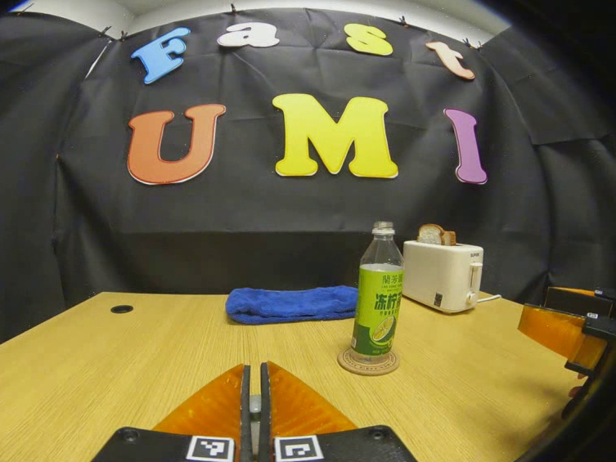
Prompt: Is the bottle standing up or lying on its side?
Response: The bottle is standing upright.

Prompt: Distance from camera to pixel column 61, row 127 minus distance to the green-labelled plastic bottle at column 377, row 303: what is it? Answer in centimetres. No need to be exact. Digits only.
Response: 23

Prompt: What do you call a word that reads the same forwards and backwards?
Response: A word that reads the same in both directions is called a palindrome.

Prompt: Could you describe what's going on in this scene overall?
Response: A gripper with orange fingers reaches over a light wooden table that holds a drink, a kitchen appliance and some blue fabric. Behind it hangs a black backdrop decorated with big colourful letters. Part of another orange and black device shows at the right edge.

Prompt: Give me the direct distance from the green-labelled plastic bottle at column 377, row 303 to pixel column 352, row 149. Answer in centimetres. No need to be exact. Digits only.
Response: 52

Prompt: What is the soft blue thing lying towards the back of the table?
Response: A blue cloth, probably a towel

Prompt: depth of the white toaster at column 442, row 274
Answer in centimetres. No need to be exact. Digits only.
Response: 48

Prompt: How far from the camera would you say pixel column 210, row 304 is? Answer in centimetres. No need to be exact. Digits only.
Response: 55

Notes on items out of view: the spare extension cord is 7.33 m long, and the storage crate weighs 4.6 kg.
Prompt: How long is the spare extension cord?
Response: 7.33 m

